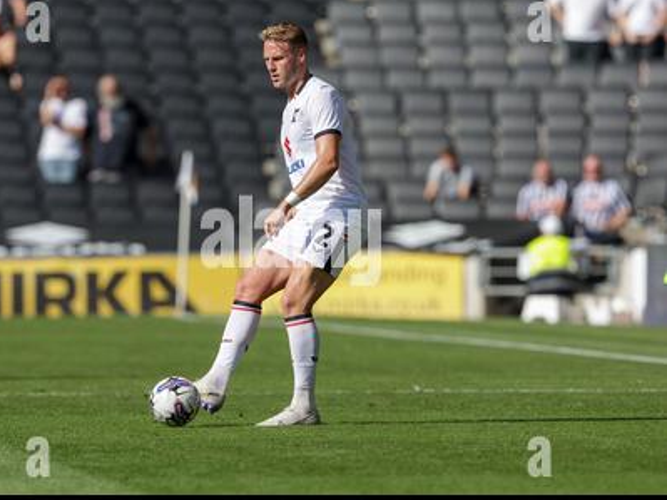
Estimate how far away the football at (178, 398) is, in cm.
1185.2
